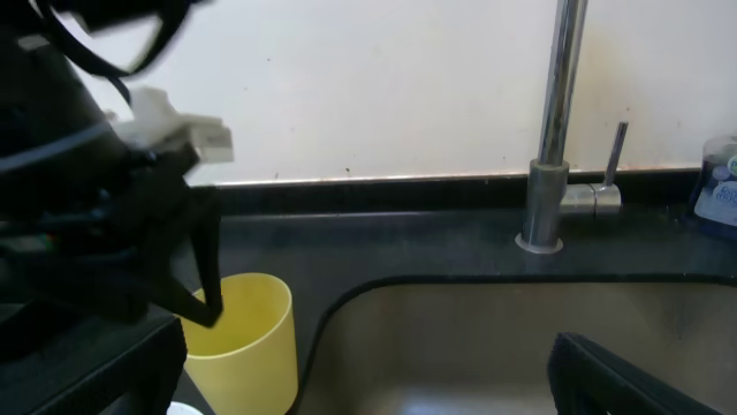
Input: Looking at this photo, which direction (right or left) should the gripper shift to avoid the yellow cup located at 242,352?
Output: Right.
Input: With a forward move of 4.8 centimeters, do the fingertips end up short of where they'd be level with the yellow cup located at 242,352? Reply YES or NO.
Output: YES.
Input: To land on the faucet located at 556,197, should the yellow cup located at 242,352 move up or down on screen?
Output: Up.
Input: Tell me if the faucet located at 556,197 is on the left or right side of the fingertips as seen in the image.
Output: Right.
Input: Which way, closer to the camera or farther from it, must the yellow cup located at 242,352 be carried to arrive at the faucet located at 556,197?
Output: Farther.
